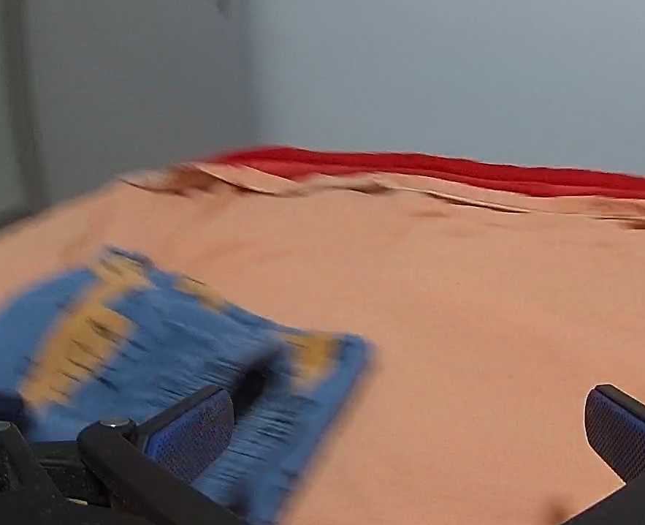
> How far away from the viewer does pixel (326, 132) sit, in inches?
66.0
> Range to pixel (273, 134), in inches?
70.0
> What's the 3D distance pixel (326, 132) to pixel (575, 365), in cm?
150.0
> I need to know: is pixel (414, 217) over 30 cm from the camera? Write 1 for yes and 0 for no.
1
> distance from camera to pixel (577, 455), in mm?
197
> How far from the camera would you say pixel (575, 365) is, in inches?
9.9
